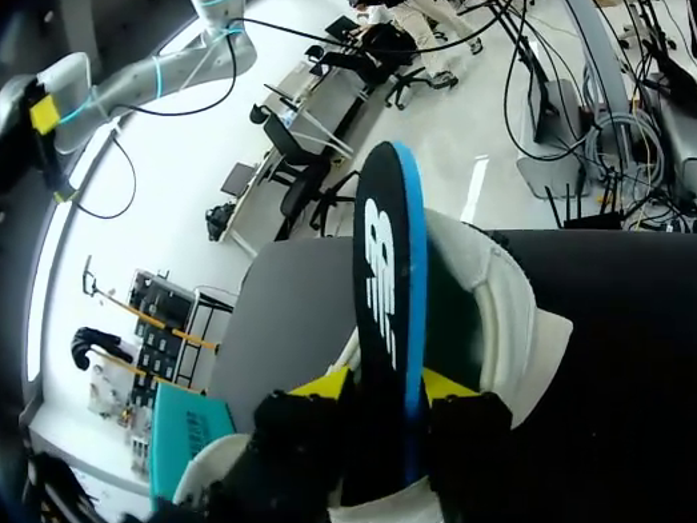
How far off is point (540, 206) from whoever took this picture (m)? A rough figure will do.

0.8 m.

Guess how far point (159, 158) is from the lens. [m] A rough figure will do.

2.4 m.

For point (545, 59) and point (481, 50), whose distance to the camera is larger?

Point (481, 50).

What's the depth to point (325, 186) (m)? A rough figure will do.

2.8 m.

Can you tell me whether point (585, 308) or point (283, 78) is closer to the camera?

Point (585, 308).

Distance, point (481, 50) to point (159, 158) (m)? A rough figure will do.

3.4 m.

